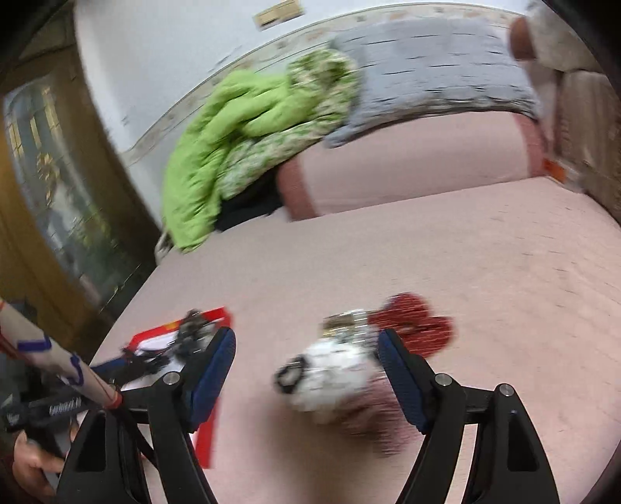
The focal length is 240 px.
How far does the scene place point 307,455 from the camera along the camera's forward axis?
0.573 ft

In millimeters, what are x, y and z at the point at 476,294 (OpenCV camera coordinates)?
(215, 35, 244)

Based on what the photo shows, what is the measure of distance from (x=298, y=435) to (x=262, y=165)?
0.604 metres

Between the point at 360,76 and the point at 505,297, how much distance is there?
55.0 centimetres

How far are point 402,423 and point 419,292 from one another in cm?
18.0

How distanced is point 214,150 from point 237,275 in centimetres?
43.3

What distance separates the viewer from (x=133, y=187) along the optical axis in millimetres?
946

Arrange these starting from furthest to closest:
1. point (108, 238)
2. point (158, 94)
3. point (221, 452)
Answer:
point (108, 238) > point (158, 94) > point (221, 452)

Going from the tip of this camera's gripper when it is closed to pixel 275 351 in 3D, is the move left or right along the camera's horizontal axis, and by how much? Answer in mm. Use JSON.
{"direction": "left", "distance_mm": 41}

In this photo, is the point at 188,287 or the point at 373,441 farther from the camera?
the point at 188,287

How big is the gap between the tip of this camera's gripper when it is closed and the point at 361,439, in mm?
138

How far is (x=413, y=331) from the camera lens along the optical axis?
0.716 feet

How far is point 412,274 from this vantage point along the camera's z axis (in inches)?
12.56

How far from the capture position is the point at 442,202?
0.444 m

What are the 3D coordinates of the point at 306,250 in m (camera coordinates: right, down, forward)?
(0.000, -0.034, 0.478)

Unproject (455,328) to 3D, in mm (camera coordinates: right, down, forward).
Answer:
(169, 70, 225)

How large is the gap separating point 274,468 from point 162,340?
1.088 feet

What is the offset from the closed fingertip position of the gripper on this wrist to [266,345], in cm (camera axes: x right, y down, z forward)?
(-5.5, 7.1, 18.5)

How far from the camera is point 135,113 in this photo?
75.7cm

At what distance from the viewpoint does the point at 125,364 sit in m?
0.196

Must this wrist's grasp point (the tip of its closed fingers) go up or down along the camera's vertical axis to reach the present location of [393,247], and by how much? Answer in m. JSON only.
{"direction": "up", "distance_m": 0.070}

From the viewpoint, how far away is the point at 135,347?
389 mm

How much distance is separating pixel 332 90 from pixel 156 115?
0.854 m

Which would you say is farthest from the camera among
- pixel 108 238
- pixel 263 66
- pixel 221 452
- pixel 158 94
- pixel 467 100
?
pixel 108 238

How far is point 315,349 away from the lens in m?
0.260

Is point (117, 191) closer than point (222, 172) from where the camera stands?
No

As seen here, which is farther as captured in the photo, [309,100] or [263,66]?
[263,66]
